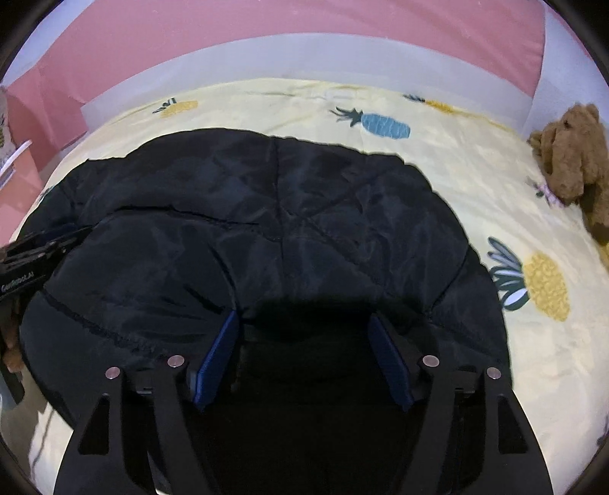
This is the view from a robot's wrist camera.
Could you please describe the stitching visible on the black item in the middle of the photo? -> Stitched seam lines run across its shiny, puffy surface.
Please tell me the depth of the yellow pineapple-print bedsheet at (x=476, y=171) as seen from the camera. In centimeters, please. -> 31.9 centimeters
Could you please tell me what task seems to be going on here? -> Handling or folding a black padded garment
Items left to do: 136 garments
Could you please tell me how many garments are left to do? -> 136 garments
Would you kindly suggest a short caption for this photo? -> Gripper over a black padded garment
